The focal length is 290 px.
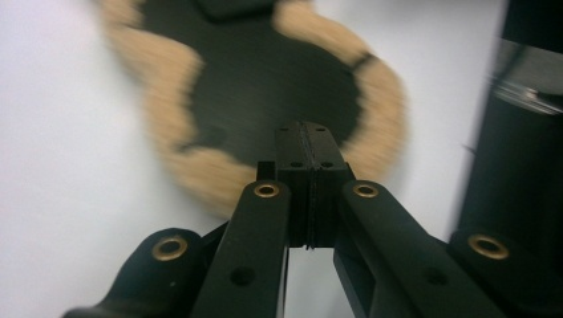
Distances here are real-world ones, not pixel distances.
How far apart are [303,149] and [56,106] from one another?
0.145m

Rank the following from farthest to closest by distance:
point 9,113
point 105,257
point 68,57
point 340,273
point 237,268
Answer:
point 68,57
point 9,113
point 105,257
point 340,273
point 237,268

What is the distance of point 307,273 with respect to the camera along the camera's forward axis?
12.6cm

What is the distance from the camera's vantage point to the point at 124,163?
0.140 m

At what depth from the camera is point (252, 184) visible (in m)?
0.078

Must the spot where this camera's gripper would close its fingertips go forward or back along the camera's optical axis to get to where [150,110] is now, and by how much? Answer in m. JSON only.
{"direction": "forward", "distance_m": 0.035}

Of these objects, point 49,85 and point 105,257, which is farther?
point 49,85

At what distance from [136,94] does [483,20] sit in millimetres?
268

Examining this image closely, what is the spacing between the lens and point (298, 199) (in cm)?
8.3

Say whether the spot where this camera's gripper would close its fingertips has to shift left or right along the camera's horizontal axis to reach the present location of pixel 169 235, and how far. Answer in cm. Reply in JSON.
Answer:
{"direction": "left", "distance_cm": 3.0}

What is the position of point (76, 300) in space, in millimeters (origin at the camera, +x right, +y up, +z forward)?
(-80, -55, 111)

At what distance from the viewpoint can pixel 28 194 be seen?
129mm

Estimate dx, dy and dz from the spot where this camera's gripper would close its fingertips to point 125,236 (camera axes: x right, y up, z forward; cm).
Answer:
(-7.2, -3.8, 1.6)

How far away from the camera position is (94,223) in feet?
0.411

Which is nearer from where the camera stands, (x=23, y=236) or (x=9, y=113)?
(x=23, y=236)

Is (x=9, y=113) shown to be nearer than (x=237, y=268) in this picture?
No

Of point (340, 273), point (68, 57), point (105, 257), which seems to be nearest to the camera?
point (340, 273)

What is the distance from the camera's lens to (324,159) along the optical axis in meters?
0.085

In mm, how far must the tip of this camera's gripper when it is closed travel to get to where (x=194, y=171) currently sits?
51

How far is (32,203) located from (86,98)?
6.3 centimetres

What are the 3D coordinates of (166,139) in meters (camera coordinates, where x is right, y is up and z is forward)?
(-0.055, 0.009, 0.137)

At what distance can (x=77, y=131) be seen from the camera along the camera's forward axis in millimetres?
148

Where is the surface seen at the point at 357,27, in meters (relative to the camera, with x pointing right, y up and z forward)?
(0.057, 0.098, 0.213)

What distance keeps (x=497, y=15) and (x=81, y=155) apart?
1.050 feet

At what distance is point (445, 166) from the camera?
0.520 feet

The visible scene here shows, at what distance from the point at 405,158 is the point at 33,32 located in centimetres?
24.2

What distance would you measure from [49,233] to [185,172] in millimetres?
61
